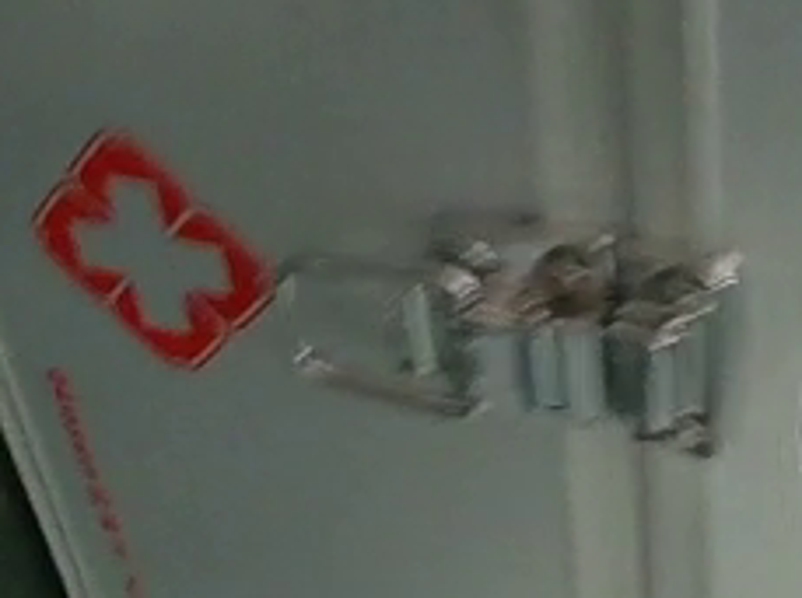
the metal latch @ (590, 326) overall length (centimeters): 6
